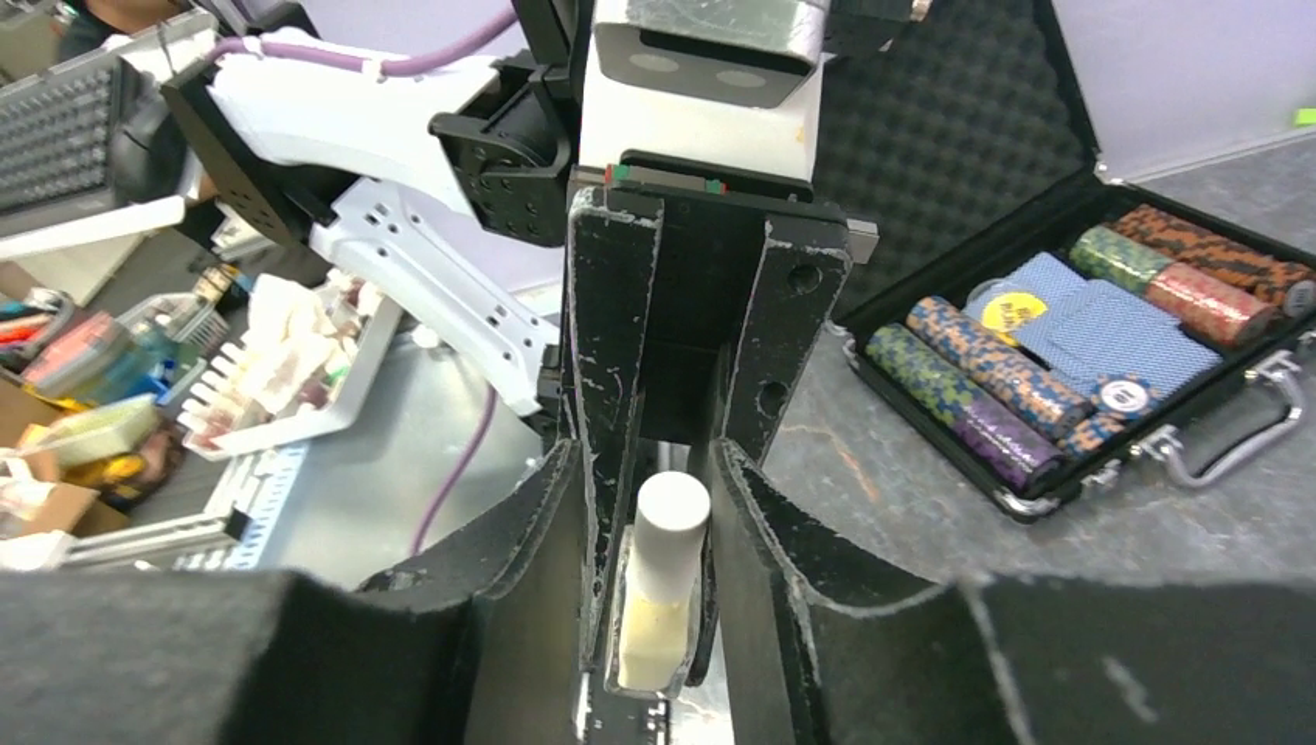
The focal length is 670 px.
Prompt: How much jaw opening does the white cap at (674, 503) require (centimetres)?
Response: 1.4 cm

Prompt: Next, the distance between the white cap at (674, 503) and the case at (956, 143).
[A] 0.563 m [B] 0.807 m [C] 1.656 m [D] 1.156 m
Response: [A]

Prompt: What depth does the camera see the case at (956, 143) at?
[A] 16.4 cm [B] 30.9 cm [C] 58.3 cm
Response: [C]

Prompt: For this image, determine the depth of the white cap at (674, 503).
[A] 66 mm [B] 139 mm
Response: [B]

